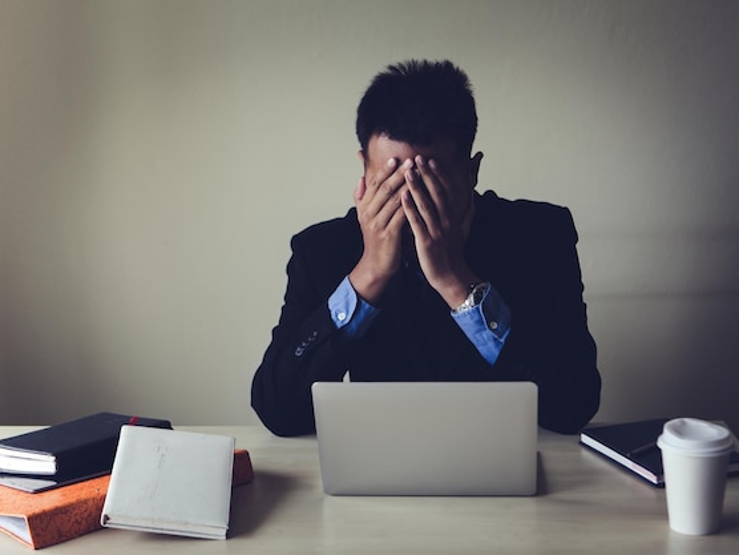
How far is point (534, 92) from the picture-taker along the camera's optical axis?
241cm

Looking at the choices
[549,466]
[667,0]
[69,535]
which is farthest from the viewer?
[667,0]

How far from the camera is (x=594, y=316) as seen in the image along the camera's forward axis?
2513 millimetres

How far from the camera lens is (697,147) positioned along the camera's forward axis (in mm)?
2397

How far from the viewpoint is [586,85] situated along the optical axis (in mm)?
2400

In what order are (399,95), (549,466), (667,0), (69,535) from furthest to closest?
(667,0)
(399,95)
(549,466)
(69,535)

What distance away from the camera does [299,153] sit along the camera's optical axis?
250 centimetres

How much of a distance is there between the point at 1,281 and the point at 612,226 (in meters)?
1.81

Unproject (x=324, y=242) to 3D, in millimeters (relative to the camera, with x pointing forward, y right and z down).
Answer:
(1916, -98, -76)

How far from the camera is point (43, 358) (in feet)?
8.80

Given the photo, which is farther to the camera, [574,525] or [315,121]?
[315,121]

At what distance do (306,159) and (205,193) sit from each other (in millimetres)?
315

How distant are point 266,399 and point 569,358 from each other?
0.58m

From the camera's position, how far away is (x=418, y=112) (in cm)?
171

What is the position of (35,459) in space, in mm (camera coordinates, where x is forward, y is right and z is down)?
(1288, -494, 269)

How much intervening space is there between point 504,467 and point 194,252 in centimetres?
155

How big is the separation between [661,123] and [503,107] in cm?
44

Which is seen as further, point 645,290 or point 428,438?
point 645,290

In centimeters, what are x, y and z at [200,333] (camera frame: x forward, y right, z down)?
(263, -51, 17)

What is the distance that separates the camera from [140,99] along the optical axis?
8.24 feet

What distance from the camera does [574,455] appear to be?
1.44 metres

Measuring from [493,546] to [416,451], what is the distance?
7.2 inches

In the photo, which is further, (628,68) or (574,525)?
(628,68)
